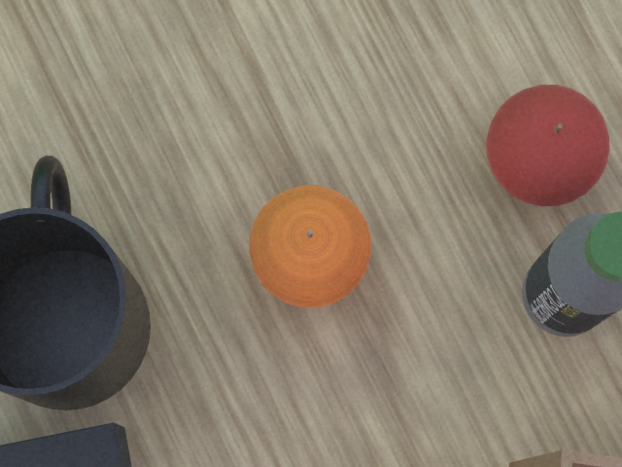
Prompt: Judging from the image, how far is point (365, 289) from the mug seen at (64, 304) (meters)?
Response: around 0.167 m

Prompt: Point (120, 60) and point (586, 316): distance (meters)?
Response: around 0.304 m

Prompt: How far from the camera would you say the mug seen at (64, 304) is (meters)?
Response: around 0.796 m

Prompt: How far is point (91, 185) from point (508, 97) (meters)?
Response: around 0.242 m

